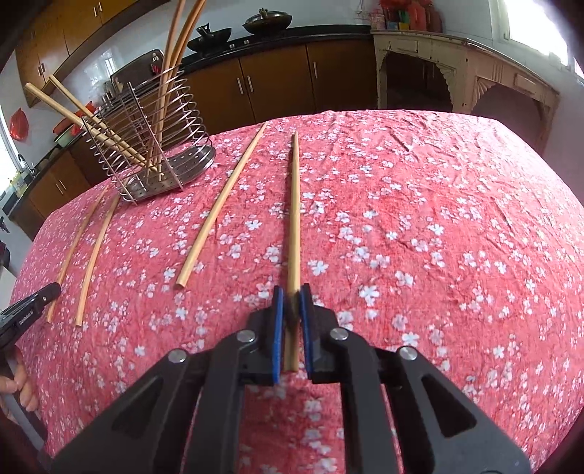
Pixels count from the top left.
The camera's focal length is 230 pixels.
From the viewpoint of this photo, the spot at pixel (308, 96) is 1.146 metres away.
From the viewpoint of this photo, the spot at pixel (302, 190) is 0.195 metres away.
From the viewpoint of this photo, the spot at pixel (350, 245) is 0.148 metres away.
From the viewpoint of this photo, the spot at pixel (390, 63) is 0.906 metres away.
From the viewpoint of this photo, the spot at pixel (374, 398) is 0.048 metres away.
From the viewpoint of this photo, the spot at pixel (333, 99) is 1.170 metres away.
